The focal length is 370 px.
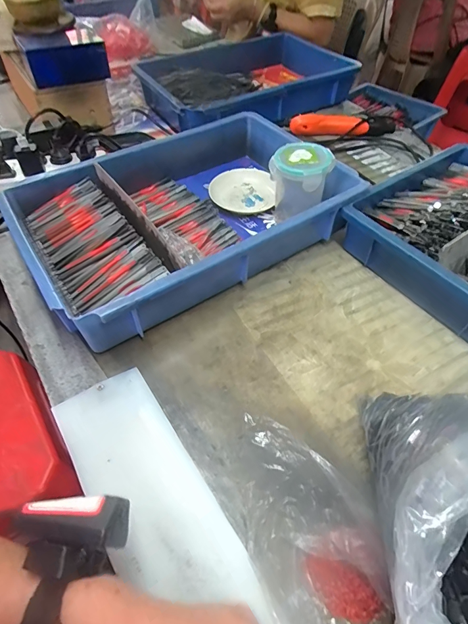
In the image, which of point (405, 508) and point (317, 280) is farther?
point (317, 280)

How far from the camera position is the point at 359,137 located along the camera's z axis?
0.742 metres

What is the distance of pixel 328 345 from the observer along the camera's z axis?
1.454 feet

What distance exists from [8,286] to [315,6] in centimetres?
107.5

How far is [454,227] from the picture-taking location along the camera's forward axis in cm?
47.3

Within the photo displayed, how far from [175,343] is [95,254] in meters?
0.145

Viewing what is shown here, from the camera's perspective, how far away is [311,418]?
0.386 meters

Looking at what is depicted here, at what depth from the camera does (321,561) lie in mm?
299

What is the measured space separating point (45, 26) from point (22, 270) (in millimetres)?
496

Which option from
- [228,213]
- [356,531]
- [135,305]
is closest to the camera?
[356,531]

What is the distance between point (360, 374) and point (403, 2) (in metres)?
2.008

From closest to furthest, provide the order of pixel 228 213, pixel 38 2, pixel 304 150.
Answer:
pixel 304 150 < pixel 228 213 < pixel 38 2

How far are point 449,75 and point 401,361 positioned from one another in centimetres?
180.2

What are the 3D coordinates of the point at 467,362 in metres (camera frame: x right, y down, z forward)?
(0.271, 0.058, 0.431)

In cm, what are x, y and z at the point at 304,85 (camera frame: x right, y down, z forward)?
(13.9, -45.1, 73.8)

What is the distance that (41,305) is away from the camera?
47.4 cm

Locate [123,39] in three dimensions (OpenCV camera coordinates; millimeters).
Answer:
(-293, -727, 986)

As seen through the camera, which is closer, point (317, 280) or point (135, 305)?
point (135, 305)

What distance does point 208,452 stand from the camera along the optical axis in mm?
362

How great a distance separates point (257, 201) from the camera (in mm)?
603

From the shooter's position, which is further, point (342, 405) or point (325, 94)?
point (325, 94)

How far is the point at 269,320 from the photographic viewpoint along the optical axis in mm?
466

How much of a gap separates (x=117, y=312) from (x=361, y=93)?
1230 mm
